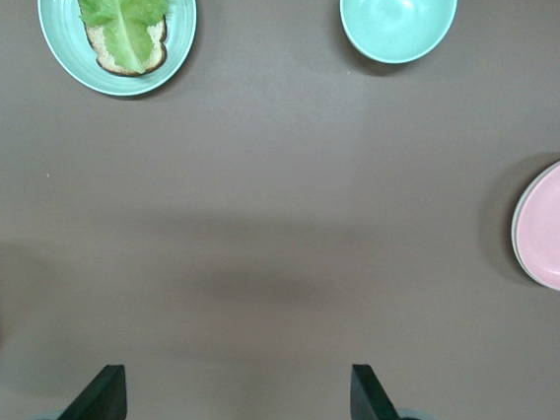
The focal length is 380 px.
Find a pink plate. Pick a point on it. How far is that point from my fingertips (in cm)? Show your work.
Where the fingertips would meet: at (239, 373), depth ≈ 16.4 cm
Pink plate: at (551, 225), depth ≈ 52.7 cm
Ahead = object depth − fingertip depth = 52.7 − 16.4 = 36.3 cm
Right of the fingertips ≈ 41.2 cm
Down from the fingertips ≈ -6.8 cm
Straight-line distance = √(ahead² + right² + down²) = √(36.3² + 41.2² + (-6.8)²) = 55.3 cm
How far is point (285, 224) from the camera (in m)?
0.550
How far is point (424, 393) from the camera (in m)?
0.602
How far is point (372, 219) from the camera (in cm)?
54.5
